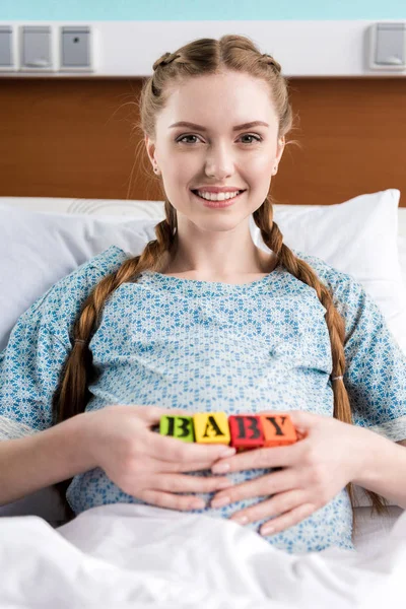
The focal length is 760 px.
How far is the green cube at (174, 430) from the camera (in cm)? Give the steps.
Edge pixels: (158, 429), (193, 429)
Actual span ≈ 4.1 cm
Span in pixels = 193 − 158 = 35 px
Depth = focal length × actual span ÷ span in pixels = 760 × 4.1 ÷ 35 = 89.0 cm
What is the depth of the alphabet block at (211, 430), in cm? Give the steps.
Edge pixels: (193, 429), (229, 429)
Actual span ≈ 4.0 cm
Span in pixels = 229 − 193 = 36 px
Depth = focal length × actual span ÷ span in pixels = 760 × 4.0 ÷ 36 = 84.4 cm
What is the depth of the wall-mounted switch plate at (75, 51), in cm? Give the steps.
Edge pixels: (75, 26), (75, 70)
Actual span ≈ 10.5 cm
Span in pixels = 70 − 26 = 44 px
Depth = focal length × actual span ÷ span in pixels = 760 × 10.5 ÷ 44 = 181.4 cm
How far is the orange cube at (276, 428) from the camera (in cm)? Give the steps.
Edge pixels: (262, 430), (296, 430)
Actual span ≈ 3.9 cm
Span in pixels = 296 − 262 = 34 px
Depth = focal length × actual span ÷ span in pixels = 760 × 3.9 ÷ 34 = 87.2 cm
